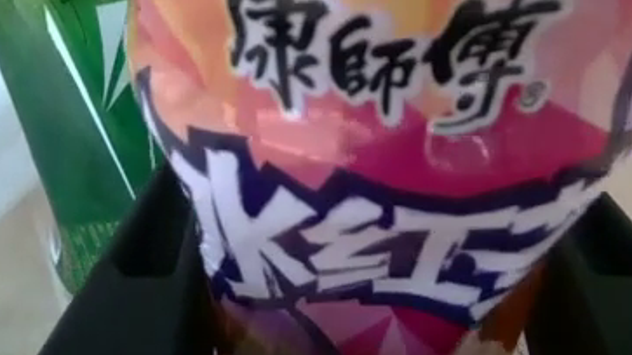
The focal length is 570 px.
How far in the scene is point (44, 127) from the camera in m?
0.117

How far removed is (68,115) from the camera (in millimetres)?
114

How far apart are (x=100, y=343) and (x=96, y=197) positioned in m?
0.063

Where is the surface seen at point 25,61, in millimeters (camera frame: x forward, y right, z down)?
(107, -56, -22)

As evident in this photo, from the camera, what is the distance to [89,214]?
0.132m

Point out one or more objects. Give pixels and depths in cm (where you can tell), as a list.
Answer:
- green bottle [26,40]: 10.3 cm
- orange drink bottle [411,77]

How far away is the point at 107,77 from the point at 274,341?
0.200 feet

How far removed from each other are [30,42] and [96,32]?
13 mm

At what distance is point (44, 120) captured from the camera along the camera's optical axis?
116 mm

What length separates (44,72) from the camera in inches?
4.23

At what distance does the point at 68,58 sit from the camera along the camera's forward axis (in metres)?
0.104

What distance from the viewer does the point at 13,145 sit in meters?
0.171

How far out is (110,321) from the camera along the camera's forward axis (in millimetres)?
74

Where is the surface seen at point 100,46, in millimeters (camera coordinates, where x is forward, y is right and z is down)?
(103, -40, -24)
